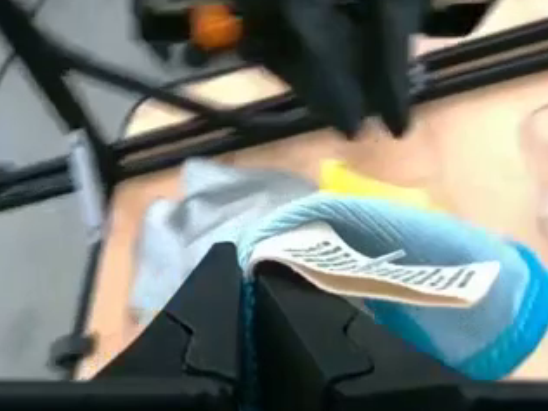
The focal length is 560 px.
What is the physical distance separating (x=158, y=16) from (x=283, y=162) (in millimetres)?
489

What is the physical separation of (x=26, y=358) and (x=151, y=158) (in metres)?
1.20

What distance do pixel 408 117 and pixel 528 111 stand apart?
1.640ft

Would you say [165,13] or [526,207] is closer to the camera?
[165,13]

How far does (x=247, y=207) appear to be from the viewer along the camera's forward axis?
65.0 centimetres

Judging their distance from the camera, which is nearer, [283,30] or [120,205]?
[283,30]

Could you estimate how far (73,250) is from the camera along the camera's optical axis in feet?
6.34

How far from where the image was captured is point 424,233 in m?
0.11

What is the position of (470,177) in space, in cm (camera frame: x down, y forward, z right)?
(-3.1, 63.7, 20.5)

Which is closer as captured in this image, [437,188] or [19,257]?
[437,188]

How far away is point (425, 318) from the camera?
0.10 meters

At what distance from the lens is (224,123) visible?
29.27 inches

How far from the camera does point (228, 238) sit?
0.62m

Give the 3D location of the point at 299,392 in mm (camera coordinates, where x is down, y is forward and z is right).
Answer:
(23, 72, 3)

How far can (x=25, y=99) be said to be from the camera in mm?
2793

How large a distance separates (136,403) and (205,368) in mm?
27

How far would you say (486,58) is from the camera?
0.73 metres

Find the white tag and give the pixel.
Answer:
[371,269]
